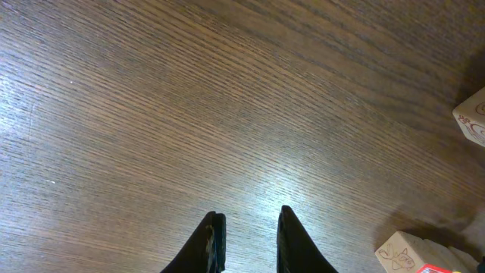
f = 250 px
What planar nudge makes the fingers point straight at the plain cube at (468, 113)? Answer: Right by 134 millimeters, then up by 21 millimeters
In the approach direction, what's the distance between the fingertips and the plain cube at (468, 113)? Answer: 65 millimeters
